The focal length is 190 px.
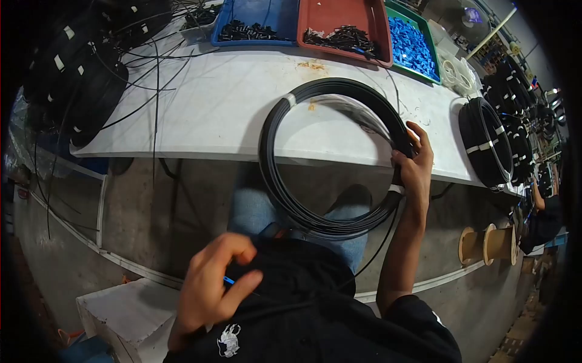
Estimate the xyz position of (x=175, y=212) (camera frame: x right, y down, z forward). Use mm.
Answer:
(-694, 177, 982)

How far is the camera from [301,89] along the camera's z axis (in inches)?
11.57

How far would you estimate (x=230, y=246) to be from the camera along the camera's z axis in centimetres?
18.6

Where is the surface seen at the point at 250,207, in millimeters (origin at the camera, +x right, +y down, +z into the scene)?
(-97, 61, 462)

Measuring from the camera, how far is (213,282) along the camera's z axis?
0.546 feet

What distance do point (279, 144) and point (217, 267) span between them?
234 millimetres

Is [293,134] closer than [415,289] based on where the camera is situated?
Yes

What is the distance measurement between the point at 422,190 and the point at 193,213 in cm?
104.2

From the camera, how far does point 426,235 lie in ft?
3.406

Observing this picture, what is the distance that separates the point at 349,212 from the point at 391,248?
0.765ft

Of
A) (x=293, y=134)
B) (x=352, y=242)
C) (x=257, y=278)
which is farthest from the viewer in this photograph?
(x=352, y=242)

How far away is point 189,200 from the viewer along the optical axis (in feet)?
3.117

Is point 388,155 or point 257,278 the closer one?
point 257,278

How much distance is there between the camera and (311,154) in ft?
1.094

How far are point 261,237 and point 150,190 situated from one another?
1.005 meters

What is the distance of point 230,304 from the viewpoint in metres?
0.167

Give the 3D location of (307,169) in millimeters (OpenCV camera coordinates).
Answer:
(103, -78, 1079)

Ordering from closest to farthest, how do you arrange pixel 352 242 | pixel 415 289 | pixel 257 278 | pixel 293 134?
pixel 257 278 < pixel 293 134 < pixel 352 242 < pixel 415 289

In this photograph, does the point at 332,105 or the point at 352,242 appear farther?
the point at 352,242

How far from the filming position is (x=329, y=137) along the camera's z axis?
0.342 meters

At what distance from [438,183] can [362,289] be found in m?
0.994

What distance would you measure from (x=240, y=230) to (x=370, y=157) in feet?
1.134

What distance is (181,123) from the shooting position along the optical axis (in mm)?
326
